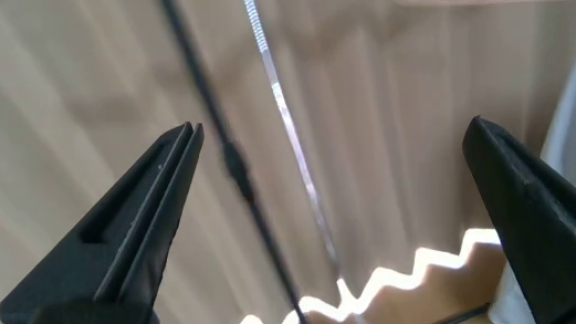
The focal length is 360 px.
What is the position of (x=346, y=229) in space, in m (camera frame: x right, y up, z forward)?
(0.146, -0.167, 0.898)

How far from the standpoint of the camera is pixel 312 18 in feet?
2.024

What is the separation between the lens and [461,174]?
35.12 inches

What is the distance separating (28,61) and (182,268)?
51.7 centimetres

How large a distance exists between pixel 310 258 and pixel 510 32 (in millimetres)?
681

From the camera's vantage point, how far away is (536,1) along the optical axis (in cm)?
67.7

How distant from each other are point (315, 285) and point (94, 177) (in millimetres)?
609

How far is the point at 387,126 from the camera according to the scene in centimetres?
76.6

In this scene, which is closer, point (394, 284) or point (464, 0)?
point (464, 0)

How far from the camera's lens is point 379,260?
0.996 m

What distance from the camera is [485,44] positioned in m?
0.713

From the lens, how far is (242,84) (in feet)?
2.122

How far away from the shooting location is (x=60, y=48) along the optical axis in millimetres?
550

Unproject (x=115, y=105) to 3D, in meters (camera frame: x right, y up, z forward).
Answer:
(-0.289, 0.095, 0.617)

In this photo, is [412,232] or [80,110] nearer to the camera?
[80,110]

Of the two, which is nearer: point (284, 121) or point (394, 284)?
point (284, 121)

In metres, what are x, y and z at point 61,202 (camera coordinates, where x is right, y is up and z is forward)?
(-0.417, -0.075, 0.686)

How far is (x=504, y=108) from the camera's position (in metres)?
0.807

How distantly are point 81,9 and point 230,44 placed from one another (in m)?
0.218

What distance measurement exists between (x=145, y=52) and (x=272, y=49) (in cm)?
20.6

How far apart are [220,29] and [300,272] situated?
0.633 m
